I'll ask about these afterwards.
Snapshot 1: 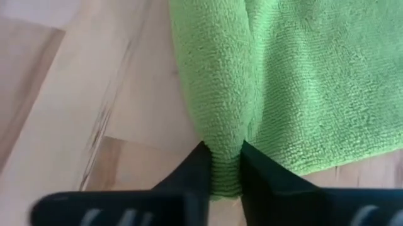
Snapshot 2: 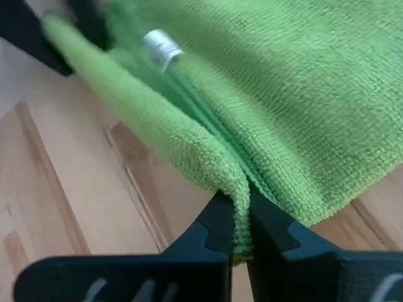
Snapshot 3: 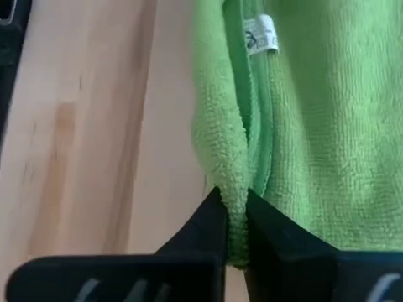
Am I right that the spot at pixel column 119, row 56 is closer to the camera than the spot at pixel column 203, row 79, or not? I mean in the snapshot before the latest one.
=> No
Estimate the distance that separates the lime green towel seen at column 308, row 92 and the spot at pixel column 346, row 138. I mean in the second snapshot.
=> 2.3 centimetres
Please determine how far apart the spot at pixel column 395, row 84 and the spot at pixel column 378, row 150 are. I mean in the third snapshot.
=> 3.5 centimetres
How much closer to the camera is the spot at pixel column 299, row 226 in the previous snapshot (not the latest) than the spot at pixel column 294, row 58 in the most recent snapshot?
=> 6.7 centimetres
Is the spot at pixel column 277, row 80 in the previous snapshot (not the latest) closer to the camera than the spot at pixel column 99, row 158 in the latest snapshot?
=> Yes
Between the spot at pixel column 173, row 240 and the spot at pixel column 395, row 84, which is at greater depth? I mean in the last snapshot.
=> The spot at pixel column 395, row 84
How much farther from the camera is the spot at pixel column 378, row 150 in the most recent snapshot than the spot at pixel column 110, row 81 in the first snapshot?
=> 2.3 centimetres
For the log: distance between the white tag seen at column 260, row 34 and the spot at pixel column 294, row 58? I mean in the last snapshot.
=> 2.1 centimetres
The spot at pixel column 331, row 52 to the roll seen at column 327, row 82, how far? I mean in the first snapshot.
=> 2.1 centimetres
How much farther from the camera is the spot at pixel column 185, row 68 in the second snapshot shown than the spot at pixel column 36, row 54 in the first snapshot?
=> 3.0 centimetres
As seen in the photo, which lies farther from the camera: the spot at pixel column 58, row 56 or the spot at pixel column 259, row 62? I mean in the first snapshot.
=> The spot at pixel column 259, row 62
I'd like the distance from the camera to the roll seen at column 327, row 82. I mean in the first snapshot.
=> 12.1 centimetres
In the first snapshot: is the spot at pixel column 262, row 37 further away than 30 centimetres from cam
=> No
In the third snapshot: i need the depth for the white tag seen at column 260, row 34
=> 13.5 centimetres
